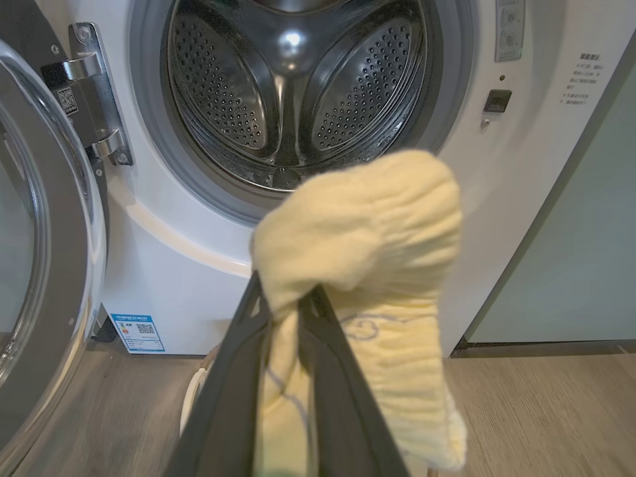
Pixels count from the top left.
From where the camera sits, does pixel [189, 301] lie nearer than pixel [430, 205]?
No.
Can you tell me which is farther away, pixel [436, 394] or pixel [60, 431]?
Pixel [60, 431].
Tell me how far into the scene the clothes located at [368, 219] sits, measured from the camera. In mm, please.
About 70 millimeters.
Which lies at a shorter distance from the camera: pixel [101, 449] or pixel [83, 110]?
Pixel [83, 110].
Camera-to-pixel [415, 342] range? In mm, please.
About 85 millimeters.
